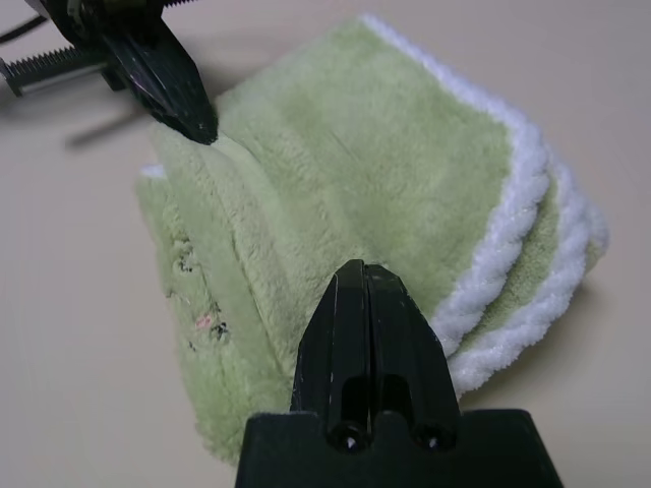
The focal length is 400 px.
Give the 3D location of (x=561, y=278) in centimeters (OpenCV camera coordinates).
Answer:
(6.8, 1.0, 11.3)

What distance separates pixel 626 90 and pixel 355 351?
10.51 inches

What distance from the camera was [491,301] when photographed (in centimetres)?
11.1

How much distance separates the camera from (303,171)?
0.517 ft

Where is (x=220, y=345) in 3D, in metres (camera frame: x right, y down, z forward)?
(-0.026, 0.026, 0.105)

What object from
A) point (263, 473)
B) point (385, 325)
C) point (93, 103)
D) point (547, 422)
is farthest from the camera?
point (93, 103)

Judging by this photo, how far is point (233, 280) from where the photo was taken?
0.120 metres

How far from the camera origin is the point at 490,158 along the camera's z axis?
0.123 meters

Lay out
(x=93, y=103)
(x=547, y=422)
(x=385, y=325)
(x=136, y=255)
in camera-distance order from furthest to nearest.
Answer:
(x=93, y=103), (x=136, y=255), (x=547, y=422), (x=385, y=325)

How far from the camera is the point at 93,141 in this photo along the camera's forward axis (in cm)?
22.5

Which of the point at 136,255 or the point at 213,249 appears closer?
the point at 213,249

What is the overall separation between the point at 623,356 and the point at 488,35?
0.852 feet

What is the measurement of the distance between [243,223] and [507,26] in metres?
0.293

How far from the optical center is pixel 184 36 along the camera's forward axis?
0.313m

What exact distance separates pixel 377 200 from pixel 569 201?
5.8 centimetres

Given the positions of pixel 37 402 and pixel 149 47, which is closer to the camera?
pixel 37 402

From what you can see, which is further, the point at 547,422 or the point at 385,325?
the point at 547,422

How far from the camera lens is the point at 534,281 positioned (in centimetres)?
11.5

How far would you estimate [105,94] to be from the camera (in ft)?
0.854

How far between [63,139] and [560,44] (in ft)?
1.108

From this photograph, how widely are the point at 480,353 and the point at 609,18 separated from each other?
1.138 ft

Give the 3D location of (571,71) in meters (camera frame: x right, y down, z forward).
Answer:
(0.164, -0.113, 0.262)

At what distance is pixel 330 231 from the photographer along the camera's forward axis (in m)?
0.140
